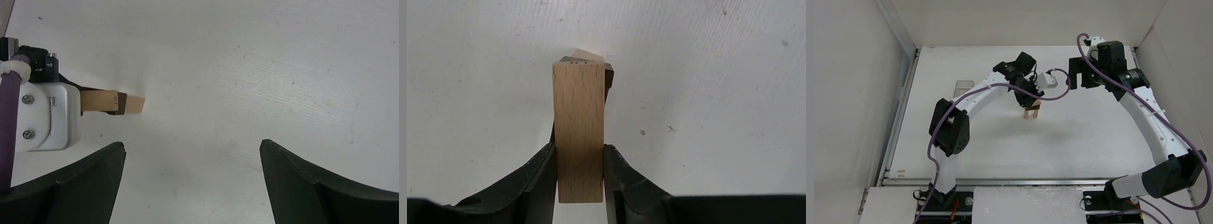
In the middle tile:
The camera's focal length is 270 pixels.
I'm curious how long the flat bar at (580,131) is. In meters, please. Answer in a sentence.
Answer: At its longest, the flat bar at (580,131) measures roughly 0.078 m.
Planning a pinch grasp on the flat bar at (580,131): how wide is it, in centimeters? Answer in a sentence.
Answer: Width-wise, the flat bar at (580,131) comes in at 2.5 cm.
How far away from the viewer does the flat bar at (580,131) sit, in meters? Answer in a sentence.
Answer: The camera sees the flat bar at (580,131) at a depth of 0.141 m.
